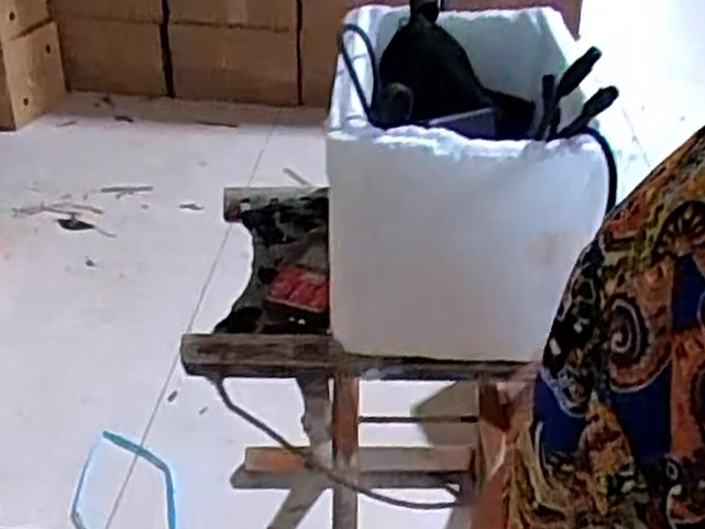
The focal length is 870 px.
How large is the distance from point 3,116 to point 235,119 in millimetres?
709

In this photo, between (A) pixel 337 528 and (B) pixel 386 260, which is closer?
(B) pixel 386 260

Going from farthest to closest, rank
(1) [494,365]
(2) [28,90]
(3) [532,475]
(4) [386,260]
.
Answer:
1. (2) [28,90]
2. (1) [494,365]
3. (4) [386,260]
4. (3) [532,475]

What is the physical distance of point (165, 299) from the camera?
1.514 m

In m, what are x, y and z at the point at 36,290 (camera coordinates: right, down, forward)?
(-0.563, 0.047, 1.561)

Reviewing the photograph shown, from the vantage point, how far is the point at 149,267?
165.0 cm

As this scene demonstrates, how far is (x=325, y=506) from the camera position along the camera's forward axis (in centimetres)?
104.1

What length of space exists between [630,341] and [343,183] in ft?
0.987

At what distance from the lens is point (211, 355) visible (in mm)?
645

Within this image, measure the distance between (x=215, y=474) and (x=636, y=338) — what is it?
91.9 centimetres

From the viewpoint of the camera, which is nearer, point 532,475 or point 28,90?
point 532,475

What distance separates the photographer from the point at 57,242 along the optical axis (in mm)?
1742

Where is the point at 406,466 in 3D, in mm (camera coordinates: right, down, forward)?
(68, 255, 1089)

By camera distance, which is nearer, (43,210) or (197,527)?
(197,527)

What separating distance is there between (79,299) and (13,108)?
1.408 metres

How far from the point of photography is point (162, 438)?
1.160 m

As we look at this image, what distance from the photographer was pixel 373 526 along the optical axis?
3.285 ft

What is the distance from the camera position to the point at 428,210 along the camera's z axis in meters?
0.558

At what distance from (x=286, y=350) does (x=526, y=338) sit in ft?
0.586

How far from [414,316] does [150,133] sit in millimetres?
2042

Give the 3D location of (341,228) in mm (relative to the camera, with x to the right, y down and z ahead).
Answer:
(-7, -23, 553)

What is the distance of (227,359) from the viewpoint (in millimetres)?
646

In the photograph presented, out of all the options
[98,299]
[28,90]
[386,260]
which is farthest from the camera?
[28,90]
